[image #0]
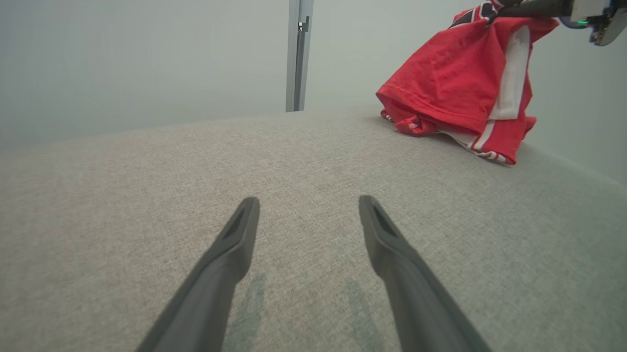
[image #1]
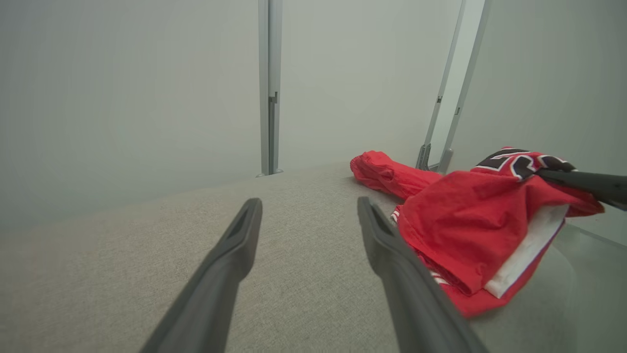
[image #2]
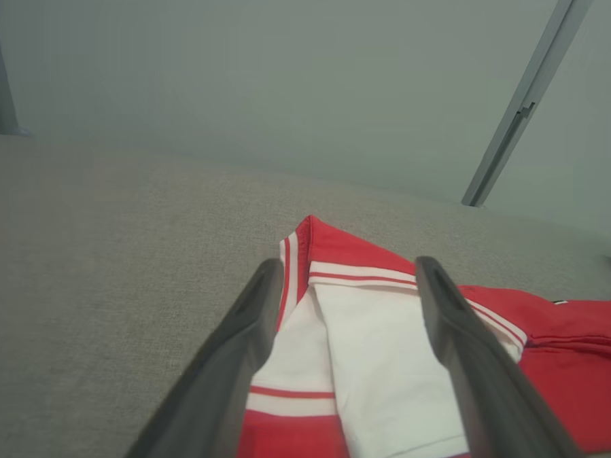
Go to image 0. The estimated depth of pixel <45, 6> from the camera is 14.8 inches.
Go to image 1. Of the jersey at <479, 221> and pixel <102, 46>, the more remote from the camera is pixel <102, 46>.
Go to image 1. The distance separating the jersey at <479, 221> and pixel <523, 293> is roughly 4.8 inches.
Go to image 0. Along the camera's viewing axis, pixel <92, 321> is 3.9 inches out.
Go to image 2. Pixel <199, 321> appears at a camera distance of 8.7 inches.
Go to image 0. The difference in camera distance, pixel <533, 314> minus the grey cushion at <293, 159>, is -4.1 inches.
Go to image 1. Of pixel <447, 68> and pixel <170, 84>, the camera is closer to pixel <170, 84>.
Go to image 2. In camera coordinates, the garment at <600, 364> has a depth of 8.7 inches.
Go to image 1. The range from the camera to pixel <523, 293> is 10.9 inches.
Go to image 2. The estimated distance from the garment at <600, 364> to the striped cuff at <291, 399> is 9.5 inches.
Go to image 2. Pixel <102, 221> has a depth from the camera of 11.4 inches.
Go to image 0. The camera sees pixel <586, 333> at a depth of 4.9 inches.
